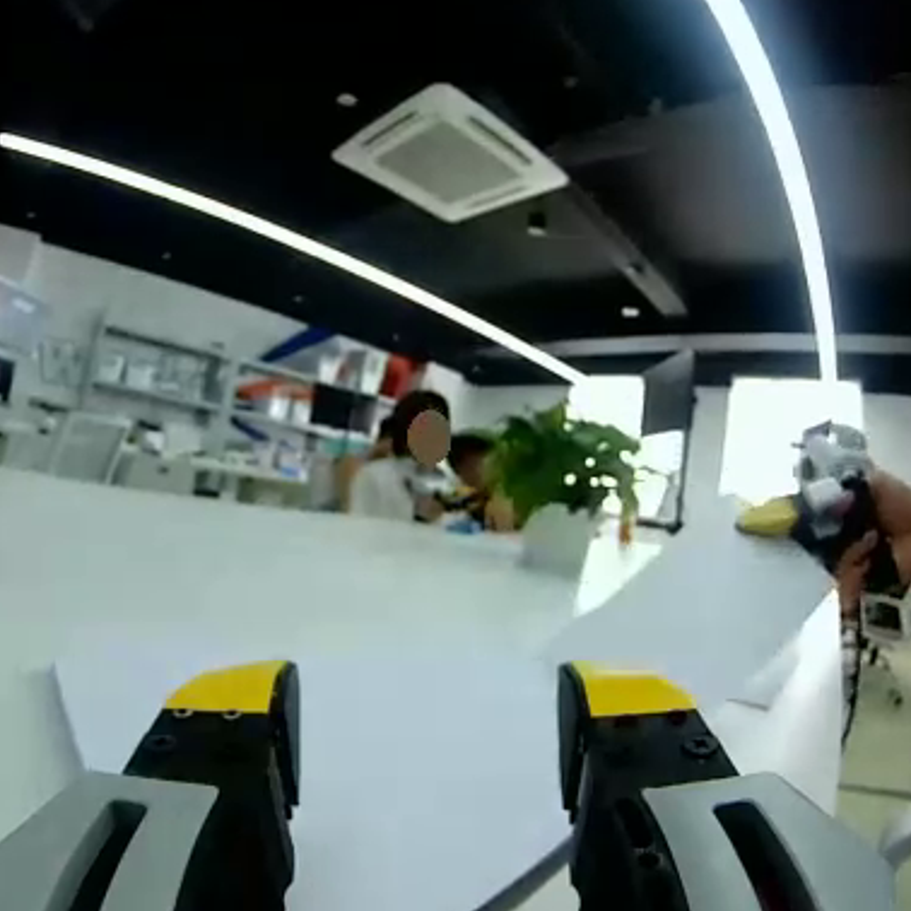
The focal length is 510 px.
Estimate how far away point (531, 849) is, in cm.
12.9
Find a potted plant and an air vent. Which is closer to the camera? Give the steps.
Potted plant: pixel (555, 466), depth ≈ 90.7 cm
Air vent: pixel (437, 153), depth ≈ 227.4 cm
Depths: 90.7 < 227.4
Closer: potted plant
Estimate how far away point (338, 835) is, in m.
0.129
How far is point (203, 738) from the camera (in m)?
0.077
